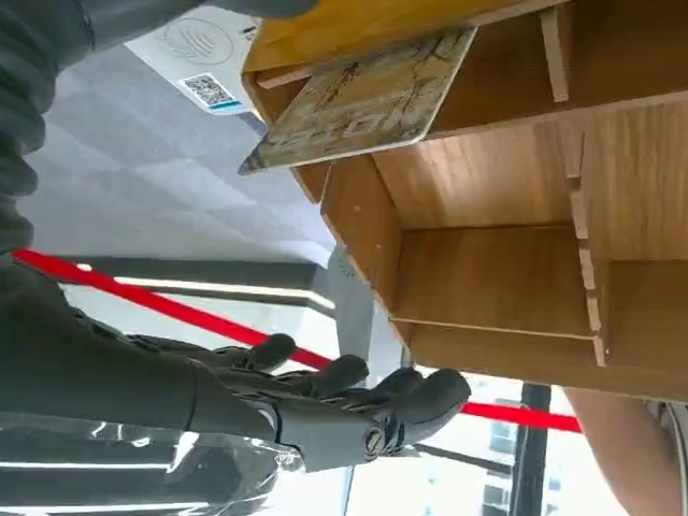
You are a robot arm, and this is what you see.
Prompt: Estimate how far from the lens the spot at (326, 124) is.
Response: 121 mm

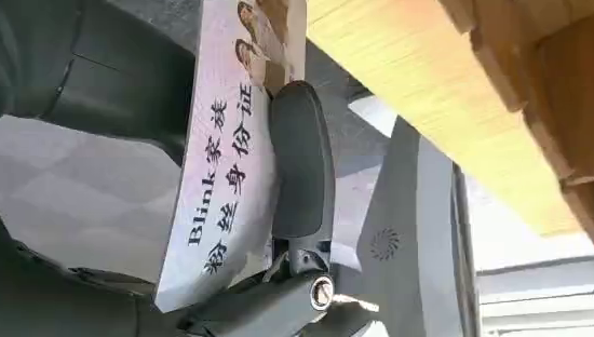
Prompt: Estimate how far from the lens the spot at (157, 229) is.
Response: 3040 mm

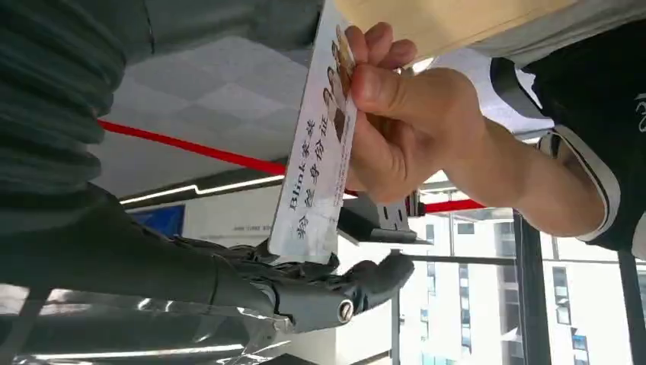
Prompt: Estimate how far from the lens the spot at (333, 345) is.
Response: 3191 mm

